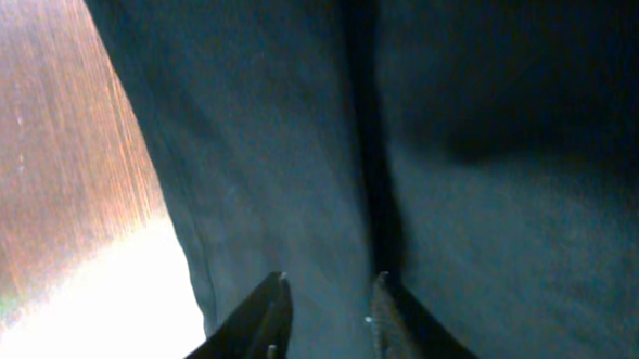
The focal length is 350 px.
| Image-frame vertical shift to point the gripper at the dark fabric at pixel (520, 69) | up |
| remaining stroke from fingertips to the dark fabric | 5 cm |
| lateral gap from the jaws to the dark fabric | right: 6 cm |
